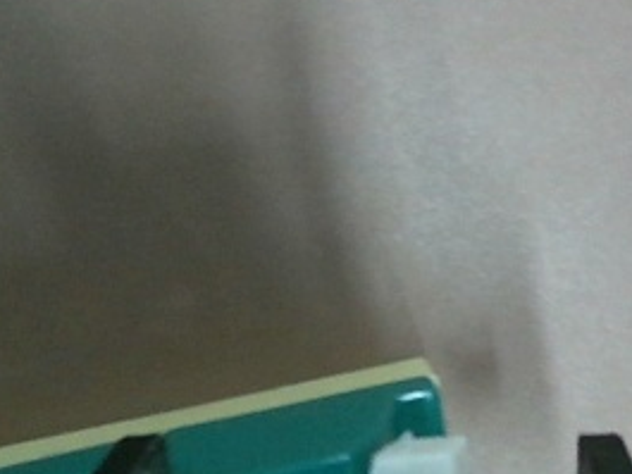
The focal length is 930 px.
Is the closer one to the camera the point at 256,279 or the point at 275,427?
the point at 275,427

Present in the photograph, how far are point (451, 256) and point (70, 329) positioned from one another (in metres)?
0.078

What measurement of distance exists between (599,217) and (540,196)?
0.56 inches

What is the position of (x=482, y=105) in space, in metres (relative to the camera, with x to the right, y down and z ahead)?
(0.035, -0.028, 0.192)

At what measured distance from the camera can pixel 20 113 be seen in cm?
18.9

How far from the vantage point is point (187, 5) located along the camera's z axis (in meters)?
0.188

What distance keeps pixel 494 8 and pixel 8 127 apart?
0.101 meters

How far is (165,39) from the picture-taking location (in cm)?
18.9

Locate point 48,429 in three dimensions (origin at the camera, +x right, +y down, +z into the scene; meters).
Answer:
(-0.052, 0.038, 0.195)

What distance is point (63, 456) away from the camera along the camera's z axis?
18.0 centimetres

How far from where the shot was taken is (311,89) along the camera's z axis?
0.190 meters

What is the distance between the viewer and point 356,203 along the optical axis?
0.633 feet

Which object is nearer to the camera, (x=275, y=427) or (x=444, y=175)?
(x=275, y=427)

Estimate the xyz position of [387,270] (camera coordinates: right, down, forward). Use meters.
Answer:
(0.015, 0.007, 0.194)

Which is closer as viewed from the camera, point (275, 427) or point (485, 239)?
point (275, 427)

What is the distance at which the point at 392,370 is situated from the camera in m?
0.192

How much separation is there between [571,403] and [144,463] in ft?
0.310

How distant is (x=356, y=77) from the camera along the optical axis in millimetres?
190

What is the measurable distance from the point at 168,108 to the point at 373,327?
62mm

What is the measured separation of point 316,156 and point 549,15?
0.191ft

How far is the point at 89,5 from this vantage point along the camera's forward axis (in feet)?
0.616
